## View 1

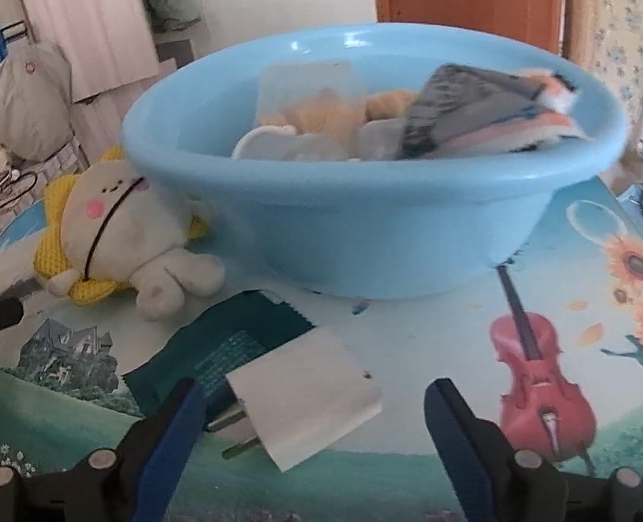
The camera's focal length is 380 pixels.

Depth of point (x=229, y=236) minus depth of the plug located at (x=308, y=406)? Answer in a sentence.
Taking the plug located at (x=308, y=406) as the reference, point (x=229, y=236) is farther away by 0.112 m.

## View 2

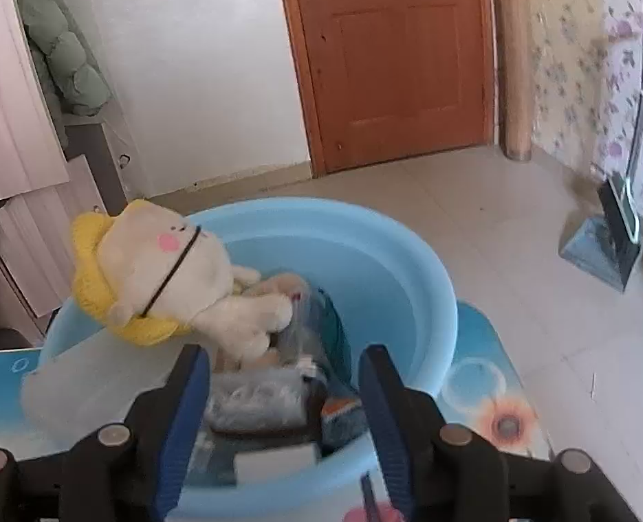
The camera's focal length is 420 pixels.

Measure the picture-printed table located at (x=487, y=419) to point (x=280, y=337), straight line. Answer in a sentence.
Measured in 3D, the distance from the picture-printed table located at (x=487, y=419) to point (x=280, y=337) is 0.151 m.

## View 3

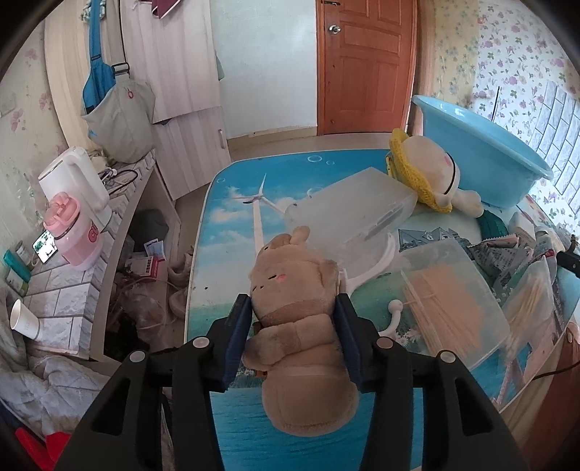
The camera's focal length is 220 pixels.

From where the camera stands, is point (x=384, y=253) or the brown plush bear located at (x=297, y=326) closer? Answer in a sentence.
Checking point (x=384, y=253) against the brown plush bear located at (x=297, y=326), the one with less depth is the brown plush bear located at (x=297, y=326).

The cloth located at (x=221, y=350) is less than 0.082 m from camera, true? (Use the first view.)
No.

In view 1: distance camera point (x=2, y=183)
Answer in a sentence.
From the lens, point (x=2, y=183) is about 0.690 m away.

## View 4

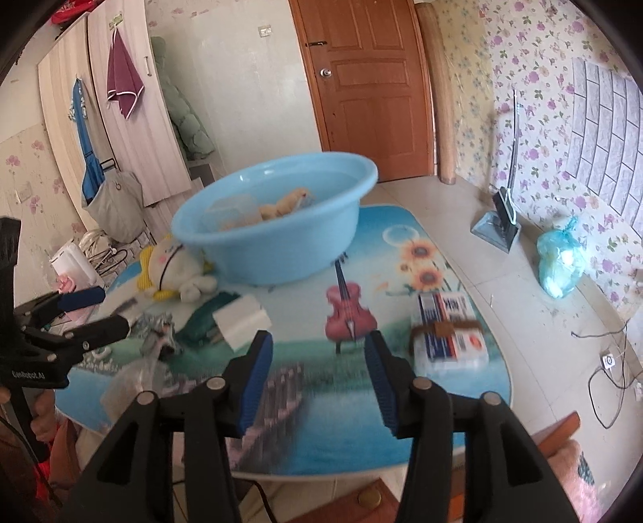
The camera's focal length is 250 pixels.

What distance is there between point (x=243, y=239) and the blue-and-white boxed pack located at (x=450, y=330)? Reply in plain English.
Straight-line distance, point (x=243, y=239) to the blue-and-white boxed pack located at (x=450, y=330): 0.167 m.

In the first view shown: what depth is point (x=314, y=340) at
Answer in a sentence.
Along the camera's viewing axis, point (x=314, y=340) is 0.137 m out.

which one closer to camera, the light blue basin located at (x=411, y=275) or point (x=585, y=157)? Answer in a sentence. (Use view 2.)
Between the light blue basin located at (x=411, y=275) and point (x=585, y=157), the one more in the foreground is the light blue basin located at (x=411, y=275).

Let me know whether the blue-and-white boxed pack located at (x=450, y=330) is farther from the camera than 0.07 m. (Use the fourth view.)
Yes.

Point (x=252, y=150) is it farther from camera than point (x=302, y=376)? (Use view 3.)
Yes.

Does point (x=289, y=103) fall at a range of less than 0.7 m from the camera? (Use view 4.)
No.

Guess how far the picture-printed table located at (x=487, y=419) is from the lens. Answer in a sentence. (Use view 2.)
The picture-printed table located at (x=487, y=419) lies at roughly 0.256 m from the camera.

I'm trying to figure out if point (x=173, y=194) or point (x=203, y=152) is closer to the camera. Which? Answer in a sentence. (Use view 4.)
Between point (x=173, y=194) and point (x=203, y=152), the one more in the foreground is point (x=173, y=194).

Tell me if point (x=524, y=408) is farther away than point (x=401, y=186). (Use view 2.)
No.

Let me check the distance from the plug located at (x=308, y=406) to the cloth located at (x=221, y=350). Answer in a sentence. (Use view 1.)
A string stretched from the plug located at (x=308, y=406) to the cloth located at (x=221, y=350) would measure 0.056 m.

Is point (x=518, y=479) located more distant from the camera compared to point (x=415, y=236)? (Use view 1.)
No.

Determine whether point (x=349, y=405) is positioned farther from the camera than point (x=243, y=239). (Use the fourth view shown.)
No.

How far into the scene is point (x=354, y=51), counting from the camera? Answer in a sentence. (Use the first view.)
The depth at point (x=354, y=51) is 0.262 m.

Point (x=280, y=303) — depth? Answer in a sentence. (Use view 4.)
The depth of point (x=280, y=303) is 0.251 m.

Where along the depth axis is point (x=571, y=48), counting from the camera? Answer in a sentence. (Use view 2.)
From where the picture was taken, point (x=571, y=48) is about 1.214 m away.

